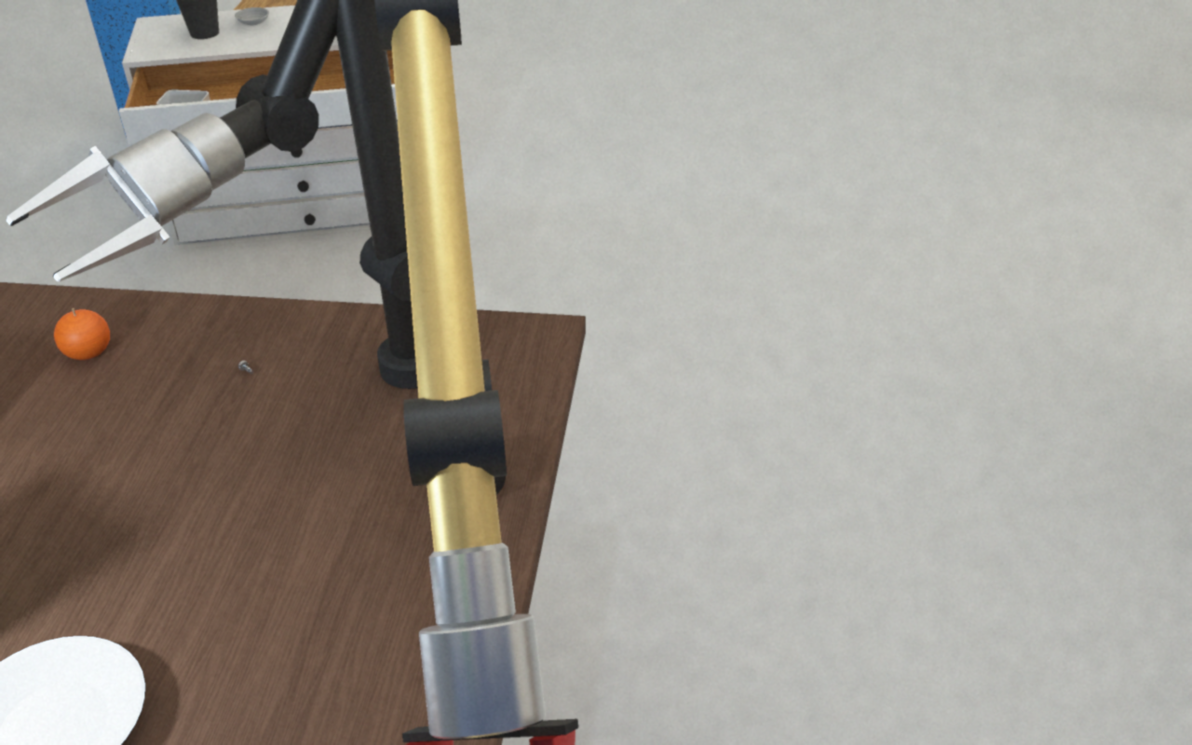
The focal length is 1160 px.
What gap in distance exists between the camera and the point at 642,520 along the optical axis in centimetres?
208.2

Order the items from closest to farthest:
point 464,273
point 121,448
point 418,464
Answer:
1. point 418,464
2. point 464,273
3. point 121,448

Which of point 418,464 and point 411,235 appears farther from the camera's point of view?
point 411,235

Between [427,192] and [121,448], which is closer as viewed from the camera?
[427,192]

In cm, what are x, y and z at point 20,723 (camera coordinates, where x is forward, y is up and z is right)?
(102.1, -30.8, -50.6)

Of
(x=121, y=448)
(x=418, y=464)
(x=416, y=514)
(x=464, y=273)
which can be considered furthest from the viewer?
(x=121, y=448)

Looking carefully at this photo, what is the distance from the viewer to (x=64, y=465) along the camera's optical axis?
128.3cm

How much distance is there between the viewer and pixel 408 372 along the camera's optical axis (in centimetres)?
135.7

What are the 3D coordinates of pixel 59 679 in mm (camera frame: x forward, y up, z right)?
(1055, -279, -488)

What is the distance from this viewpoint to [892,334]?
2.497m

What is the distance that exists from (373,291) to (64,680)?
1664mm

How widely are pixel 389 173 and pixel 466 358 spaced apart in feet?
1.716

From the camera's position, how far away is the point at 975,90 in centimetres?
341.0

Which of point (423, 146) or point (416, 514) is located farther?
point (416, 514)

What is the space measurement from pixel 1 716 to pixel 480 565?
581 millimetres

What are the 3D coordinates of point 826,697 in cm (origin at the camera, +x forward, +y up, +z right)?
(178.6, -49.9, 35.4)

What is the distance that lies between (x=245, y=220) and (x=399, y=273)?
1665mm

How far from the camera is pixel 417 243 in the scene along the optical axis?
2.552 feet

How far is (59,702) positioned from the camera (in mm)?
1037

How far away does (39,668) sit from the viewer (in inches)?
41.57

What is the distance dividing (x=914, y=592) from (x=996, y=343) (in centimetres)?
75.2

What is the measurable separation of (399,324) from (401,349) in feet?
0.121

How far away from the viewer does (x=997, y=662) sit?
1.831m
